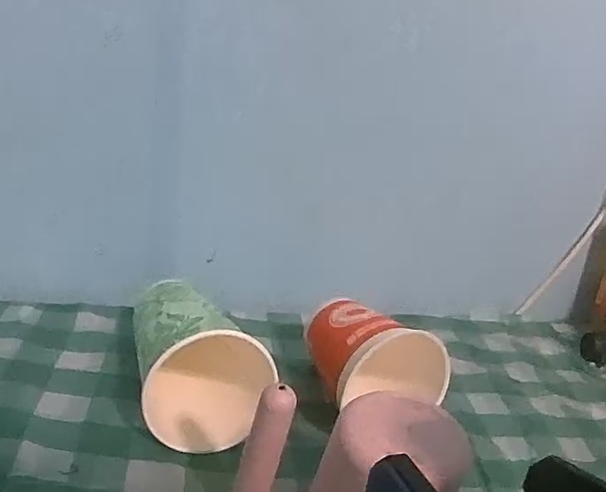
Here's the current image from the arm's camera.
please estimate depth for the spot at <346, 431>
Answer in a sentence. The distance between the lens and the spot at <346, 431> is 23.2 cm.
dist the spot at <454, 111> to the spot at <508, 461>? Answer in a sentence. Measured in 3D, the distance from the spot at <454, 111> to the spot at <508, 461> is 31.5 cm.
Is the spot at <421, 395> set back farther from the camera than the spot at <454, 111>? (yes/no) No
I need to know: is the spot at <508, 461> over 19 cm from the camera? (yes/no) Yes
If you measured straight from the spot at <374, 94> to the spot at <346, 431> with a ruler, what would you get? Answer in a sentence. As the crow flies, the spot at <374, 94> to the spot at <346, 431> is 33.8 cm.
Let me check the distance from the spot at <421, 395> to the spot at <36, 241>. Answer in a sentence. The Euclidean distance from the spot at <421, 395> to the spot at <36, 241> measures 35.1 cm.
